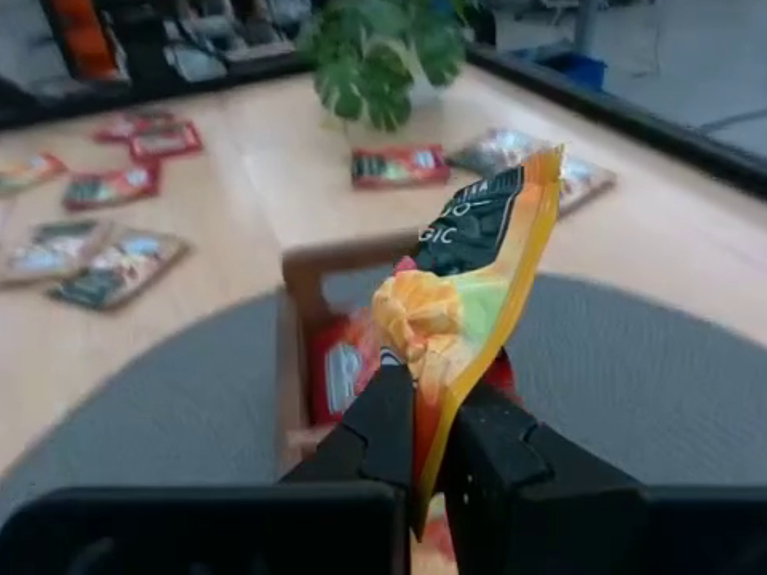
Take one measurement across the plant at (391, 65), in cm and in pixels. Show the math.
Actual size: about 12.4 cm
Endpoints: (317, 65), (459, 65)
Size in the image = 459 - 317 = 142 px
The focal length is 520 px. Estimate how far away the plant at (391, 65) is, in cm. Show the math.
Distance = focal length * actual size / size in the image = 520 * 12.4 / 142 = 45.4 cm
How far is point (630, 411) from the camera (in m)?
0.215
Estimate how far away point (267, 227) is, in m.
0.359
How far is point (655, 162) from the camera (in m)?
0.392
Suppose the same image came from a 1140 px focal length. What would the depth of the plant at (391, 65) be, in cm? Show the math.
Distance = focal length * actual size / size in the image = 1140 * 12.4 / 142 = 99.5 cm
